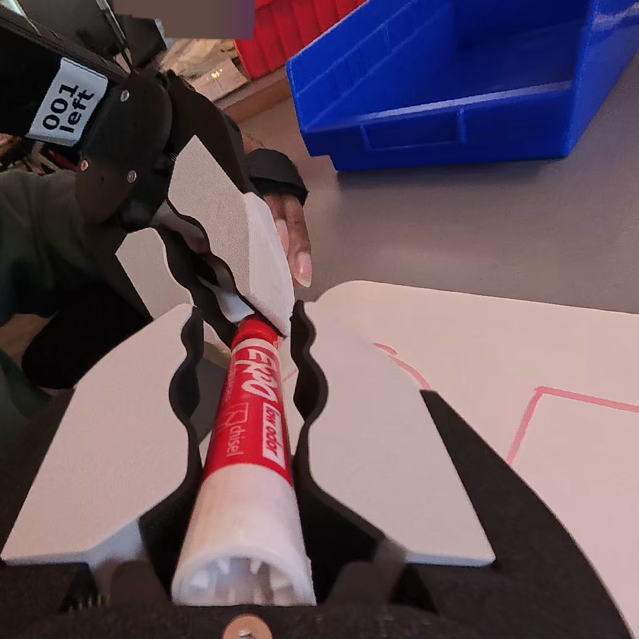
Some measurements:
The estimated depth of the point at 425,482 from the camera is 76 mm.
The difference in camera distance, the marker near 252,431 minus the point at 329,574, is -74 mm.
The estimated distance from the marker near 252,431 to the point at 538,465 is 133 mm.
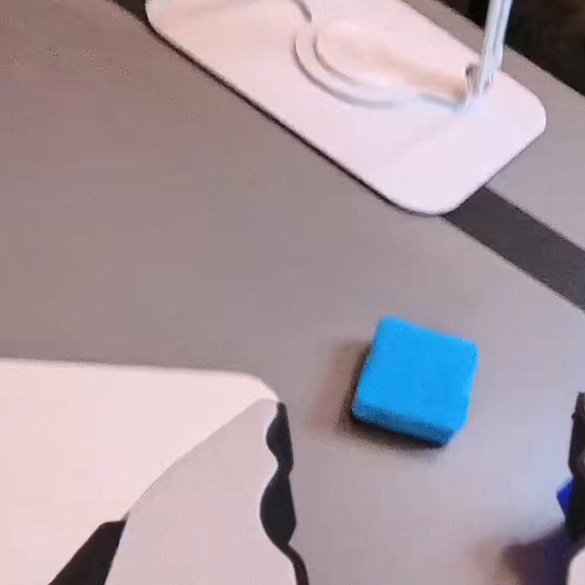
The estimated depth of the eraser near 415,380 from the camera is 244 mm.
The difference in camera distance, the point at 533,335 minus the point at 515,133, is -103 mm.
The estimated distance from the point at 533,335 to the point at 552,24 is 2127 mm.
